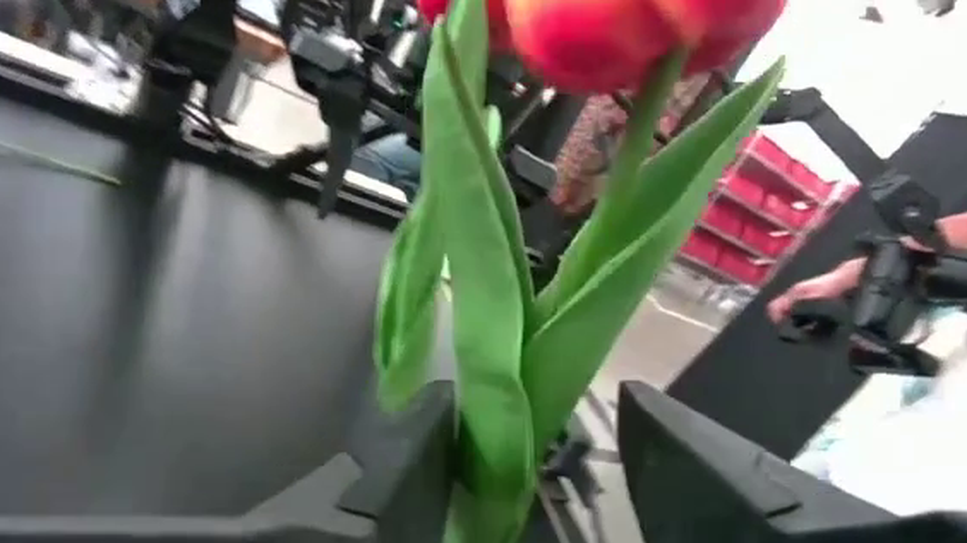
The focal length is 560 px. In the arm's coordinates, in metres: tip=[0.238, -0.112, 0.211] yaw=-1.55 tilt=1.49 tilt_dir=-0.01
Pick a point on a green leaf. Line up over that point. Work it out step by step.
Green leaf: at (484, 463)
Going straight down, the gripper lands at: (543, 409)
Gap right in the picture: about -0.008 m
Gap up in the picture: about -0.011 m
Picture right, in the arm's axes = (cos(yaw), sin(yaw)) = (cos(-1.55), sin(-1.55)) = (0.021, -1.000)
Picture up, in the arm's axes = (-sin(yaw), cos(yaw)) = (1.000, 0.021)
Move = gap right * picture right + gap up * picture up = -0.008 * (0.021, -1.000) + (-0.011) * (1.000, 0.021) = (-0.011, 0.008) m
Goal = tip + move = (0.238, -0.112) + (-0.011, 0.008) = (0.227, -0.104) m
Length of the move = sqrt((-0.011)^2 + 0.008^2) = 0.014 m
Lined up before moving (within 0.02 m)? 0.014 < 0.02, so yes
